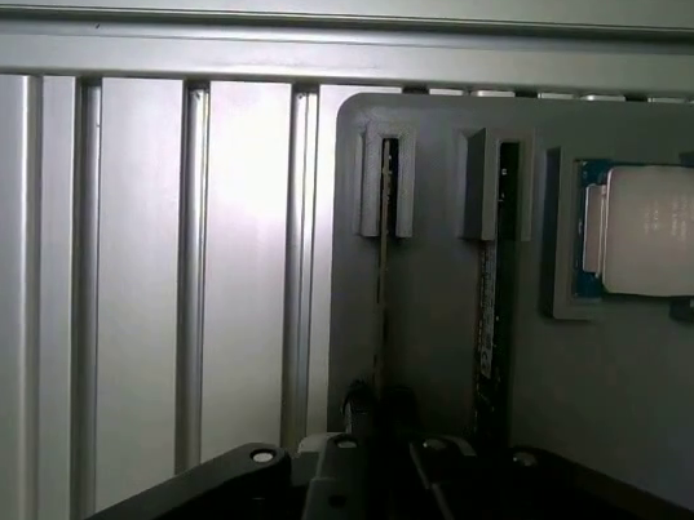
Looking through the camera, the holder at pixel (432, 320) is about 18 cm away.
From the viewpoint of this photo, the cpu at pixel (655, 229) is 17 cm away.
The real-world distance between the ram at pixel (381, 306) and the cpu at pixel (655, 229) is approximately 9 cm.
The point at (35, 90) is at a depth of 18 cm.
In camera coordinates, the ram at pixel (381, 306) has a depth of 17 cm.
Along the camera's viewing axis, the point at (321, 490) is 9 cm out.
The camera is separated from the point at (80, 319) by 19 cm.
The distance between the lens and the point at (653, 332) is 18 cm.
